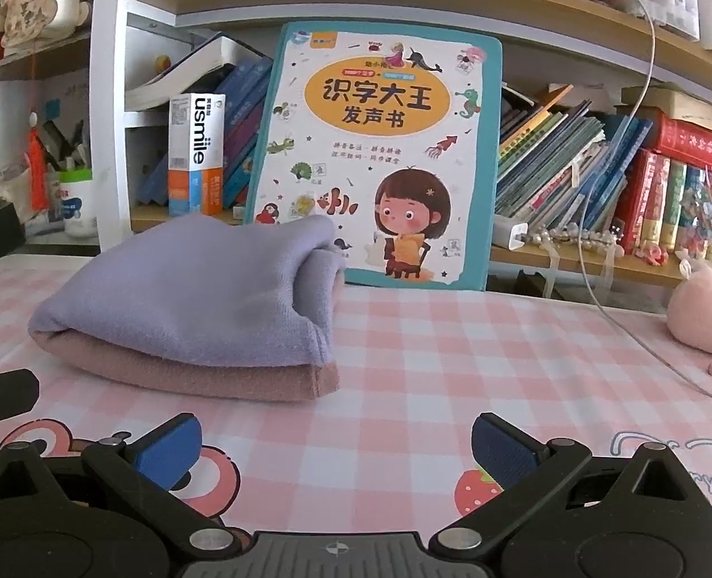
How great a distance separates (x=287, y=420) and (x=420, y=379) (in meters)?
0.092

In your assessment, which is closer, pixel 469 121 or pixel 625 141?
pixel 469 121

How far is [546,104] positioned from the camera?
1.381ft

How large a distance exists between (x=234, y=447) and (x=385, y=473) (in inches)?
2.98

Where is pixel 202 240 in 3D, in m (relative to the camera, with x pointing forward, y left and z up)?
(0.329, 0.125, 0.041)

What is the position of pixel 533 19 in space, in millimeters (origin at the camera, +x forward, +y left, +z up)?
(399, -215, 326)

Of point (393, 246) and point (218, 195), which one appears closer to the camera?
point (393, 246)

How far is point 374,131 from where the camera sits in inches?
15.84

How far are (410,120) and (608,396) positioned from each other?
30.7 centimetres

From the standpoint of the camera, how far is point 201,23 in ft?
1.528

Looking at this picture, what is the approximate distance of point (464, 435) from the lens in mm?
217

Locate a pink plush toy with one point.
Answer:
(711,313)

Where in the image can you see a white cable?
[647,347]

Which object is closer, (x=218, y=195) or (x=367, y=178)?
(x=367, y=178)

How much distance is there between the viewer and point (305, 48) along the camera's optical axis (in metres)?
0.410

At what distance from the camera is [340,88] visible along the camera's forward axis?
40.6 cm

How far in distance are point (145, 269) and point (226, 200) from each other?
262 millimetres

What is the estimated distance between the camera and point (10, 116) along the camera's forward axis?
22.69 inches

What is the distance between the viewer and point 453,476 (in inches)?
7.39
